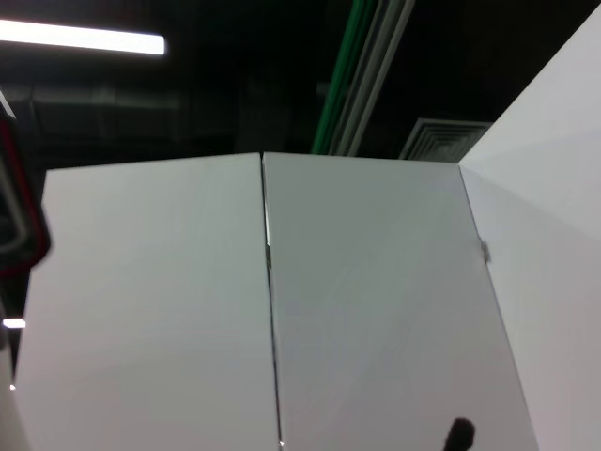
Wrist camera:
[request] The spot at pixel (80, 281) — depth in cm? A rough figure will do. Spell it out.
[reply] ninety-four centimetres
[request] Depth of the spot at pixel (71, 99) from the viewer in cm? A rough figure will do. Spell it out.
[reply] two hundred ninety-one centimetres
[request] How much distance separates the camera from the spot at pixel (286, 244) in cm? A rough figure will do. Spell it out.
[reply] one hundred centimetres
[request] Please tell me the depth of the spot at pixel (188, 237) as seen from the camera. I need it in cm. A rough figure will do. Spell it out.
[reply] ninety-nine centimetres
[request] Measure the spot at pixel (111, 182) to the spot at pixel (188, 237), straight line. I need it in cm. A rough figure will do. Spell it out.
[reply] nineteen centimetres
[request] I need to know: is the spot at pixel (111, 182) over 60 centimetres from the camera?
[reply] yes
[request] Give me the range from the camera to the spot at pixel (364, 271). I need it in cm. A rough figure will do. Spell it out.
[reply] ninety-nine centimetres
